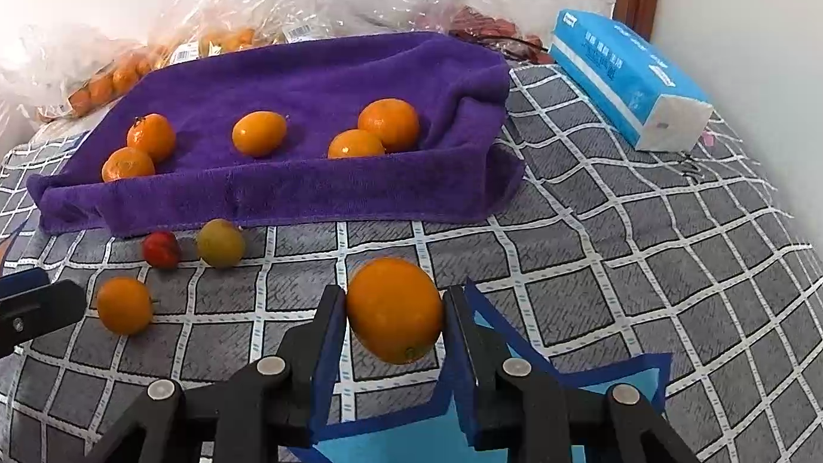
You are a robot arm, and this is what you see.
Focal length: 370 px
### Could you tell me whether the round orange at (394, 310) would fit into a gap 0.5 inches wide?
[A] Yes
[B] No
[B]

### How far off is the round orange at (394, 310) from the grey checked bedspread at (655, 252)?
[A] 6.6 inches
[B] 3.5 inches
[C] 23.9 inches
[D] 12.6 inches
[A]

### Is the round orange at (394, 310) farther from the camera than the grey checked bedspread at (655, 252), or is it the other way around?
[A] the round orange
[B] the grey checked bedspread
[B]

